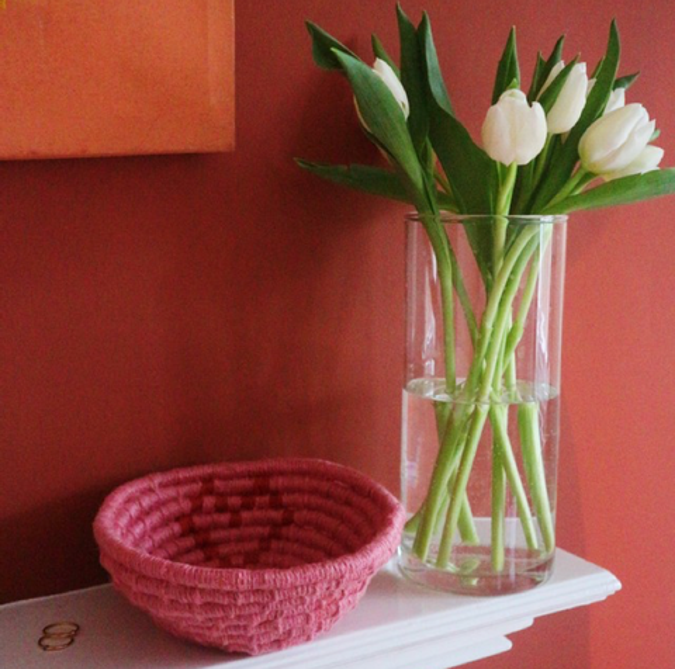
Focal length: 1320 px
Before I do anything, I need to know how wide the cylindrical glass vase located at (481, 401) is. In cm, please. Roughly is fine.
Something like 10 centimeters.
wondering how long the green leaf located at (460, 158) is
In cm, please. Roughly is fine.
I make the green leaf located at (460, 158) about 18 centimeters.
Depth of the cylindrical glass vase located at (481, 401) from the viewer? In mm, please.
Looks like 872 millimeters.
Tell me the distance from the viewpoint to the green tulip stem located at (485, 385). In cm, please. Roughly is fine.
Depth: 87 centimeters.
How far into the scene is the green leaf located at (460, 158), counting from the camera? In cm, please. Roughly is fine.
I'd say 86 centimeters.
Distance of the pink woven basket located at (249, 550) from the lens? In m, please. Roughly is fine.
Depth: 0.90 meters.
